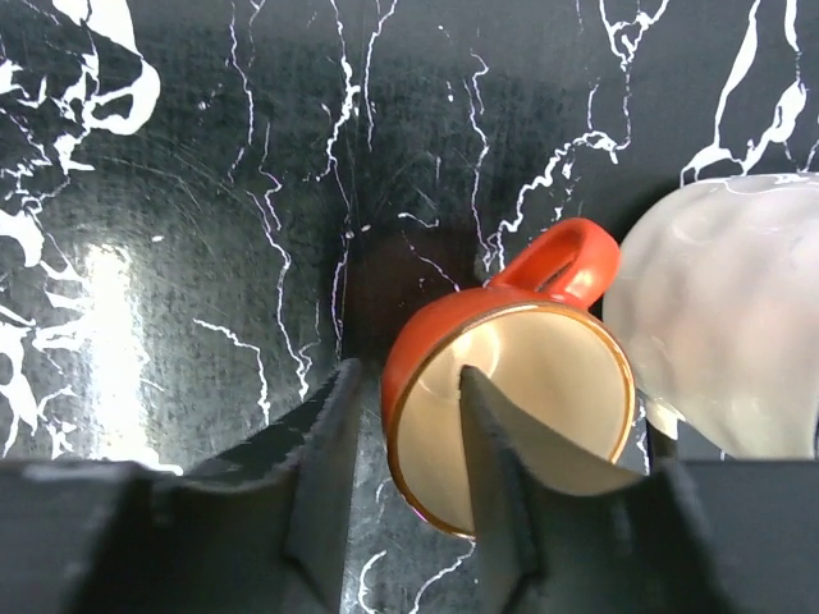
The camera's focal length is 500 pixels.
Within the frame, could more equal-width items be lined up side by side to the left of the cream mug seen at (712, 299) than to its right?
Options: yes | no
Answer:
yes
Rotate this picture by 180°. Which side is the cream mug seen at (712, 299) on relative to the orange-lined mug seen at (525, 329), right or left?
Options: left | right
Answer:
left
